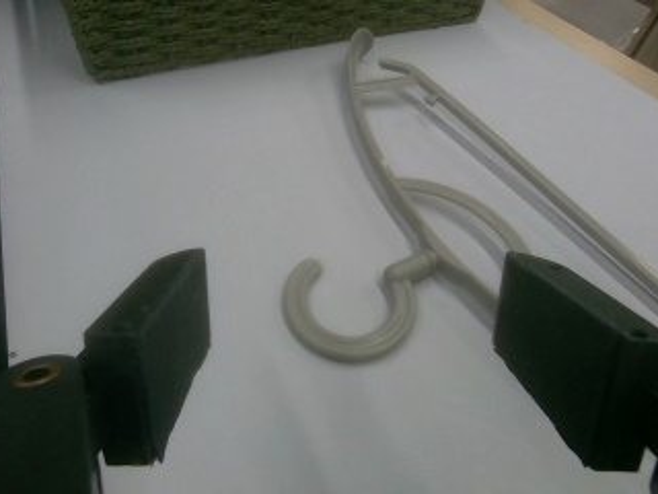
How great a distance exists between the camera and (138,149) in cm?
28.5

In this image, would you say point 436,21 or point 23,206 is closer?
point 23,206

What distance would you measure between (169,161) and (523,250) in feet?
0.714

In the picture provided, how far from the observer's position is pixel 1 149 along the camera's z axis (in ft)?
0.892

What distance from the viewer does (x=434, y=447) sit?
184 mm

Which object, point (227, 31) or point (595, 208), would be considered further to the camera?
point (227, 31)

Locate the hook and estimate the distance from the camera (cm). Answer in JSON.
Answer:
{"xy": [350, 348], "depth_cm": 20.5}

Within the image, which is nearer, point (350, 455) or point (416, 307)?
point (350, 455)

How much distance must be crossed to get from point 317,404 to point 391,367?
3.8 cm

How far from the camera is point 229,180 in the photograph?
0.275 m

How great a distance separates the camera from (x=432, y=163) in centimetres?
30.5

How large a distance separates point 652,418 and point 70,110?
34.9 cm

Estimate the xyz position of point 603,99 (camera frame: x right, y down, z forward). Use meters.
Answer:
(0.231, -0.124, 0.383)

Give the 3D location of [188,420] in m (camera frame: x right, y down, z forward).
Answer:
(-0.058, 0.071, 0.181)

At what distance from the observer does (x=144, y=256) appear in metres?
0.231

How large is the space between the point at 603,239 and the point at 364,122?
166 millimetres

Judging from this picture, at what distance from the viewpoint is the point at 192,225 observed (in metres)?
0.248

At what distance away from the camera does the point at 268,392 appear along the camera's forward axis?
192 millimetres
